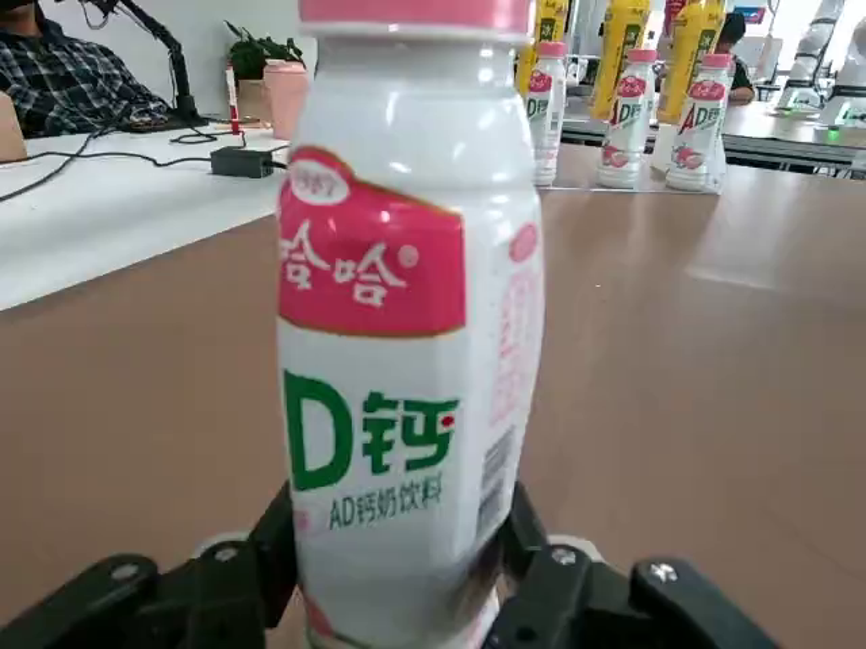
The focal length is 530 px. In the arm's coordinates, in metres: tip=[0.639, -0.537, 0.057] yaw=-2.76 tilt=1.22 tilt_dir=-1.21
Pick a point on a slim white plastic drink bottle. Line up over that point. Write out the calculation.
Slim white plastic drink bottle: pixel (410, 323)
Spot straight below the gripper: (404, 624)
Offset right in the picture ≈ 0.002 m
Offset up in the picture ≈ -0.042 m (as if seen from straight overhead; perspective puts the point's pixel above the landing spot)
Picture right, in the arm's axes = (cos(yaw), sin(yaw)) = (cos(-2.76), sin(-2.76)) = (-0.928, -0.372)
Picture up, in the arm's axes = (-sin(yaw), cos(yaw)) = (0.372, -0.928)
Move = offset right × picture right + offset up × picture up = 0.002 × (-0.928, -0.372) + (-0.042) × (0.372, -0.928) = (-0.017, 0.038) m
Target = tip + move = (0.639, -0.537) + (-0.017, 0.038) = (0.622, -0.499) m
Length of the move = √((-0.017)² + 0.038²) = 0.042 m
Lined up before moving (within 0.02 m)? 0.042 ≥ 0.02, so no
